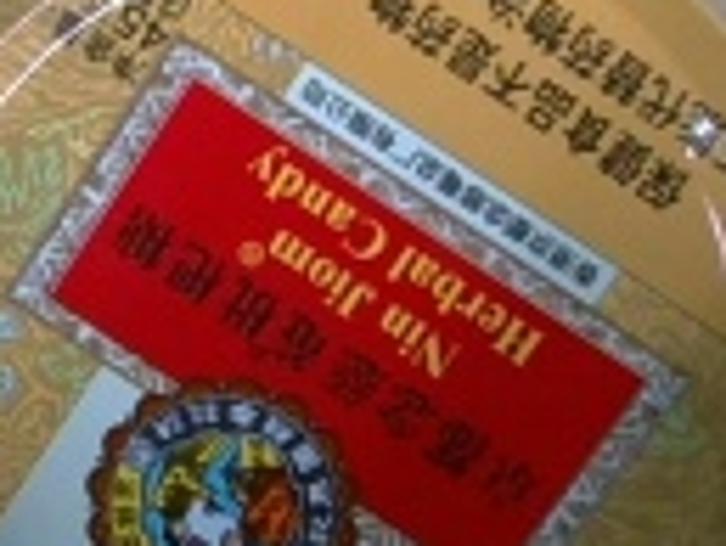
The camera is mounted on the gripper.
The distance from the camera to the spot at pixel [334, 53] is 75mm.
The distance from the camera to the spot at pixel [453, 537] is 79mm.
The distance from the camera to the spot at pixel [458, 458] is 79mm.
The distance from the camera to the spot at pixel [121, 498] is 78mm.
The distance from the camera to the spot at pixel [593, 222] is 77mm.
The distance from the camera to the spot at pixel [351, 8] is 75mm.
